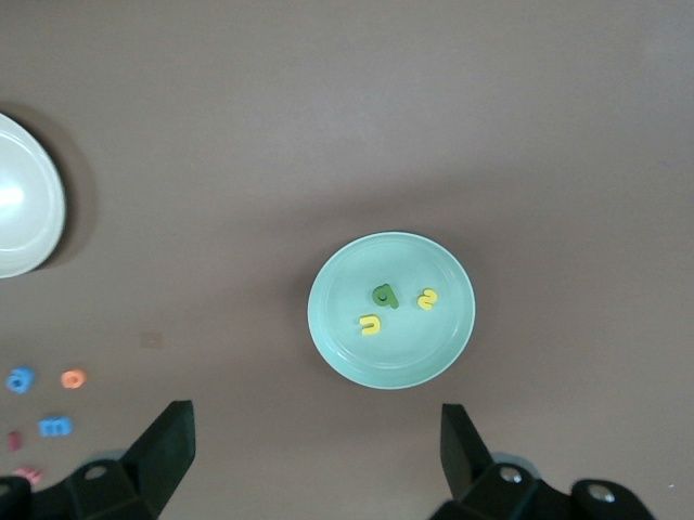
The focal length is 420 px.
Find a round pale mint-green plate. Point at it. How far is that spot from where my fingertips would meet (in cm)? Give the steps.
Where the fingertips would meet: at (322, 414), depth ≈ 16.4 cm
Round pale mint-green plate: at (418, 341), depth ≈ 52.1 cm
Ahead = object depth - fingertip depth = 52.1 - 16.4 = 35.7 cm
Right of the fingertips ≈ 9.5 cm
Down from the fingertips ≈ 4.0 cm
Distance = sqrt(ahead^2 + right^2 + down^2) = sqrt(35.7^2 + 9.5^2 + 4.0^2) = 37.2 cm
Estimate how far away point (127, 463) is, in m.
0.11
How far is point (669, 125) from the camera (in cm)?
46.2
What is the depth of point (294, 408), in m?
0.56
